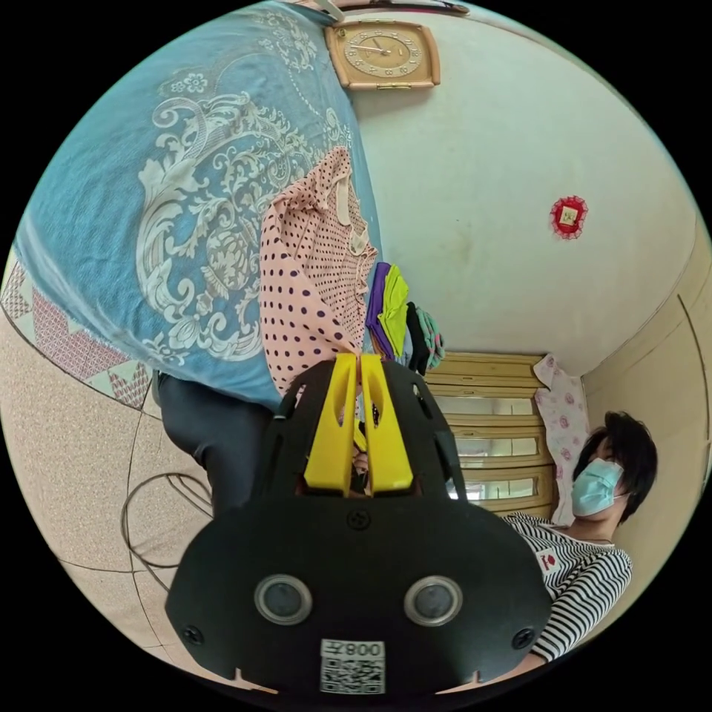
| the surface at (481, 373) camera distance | 2.07 metres. |
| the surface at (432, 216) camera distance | 1.00 metres. |
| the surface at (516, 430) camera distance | 1.73 metres. |
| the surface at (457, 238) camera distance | 1.09 metres. |
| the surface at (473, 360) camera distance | 2.17 metres. |
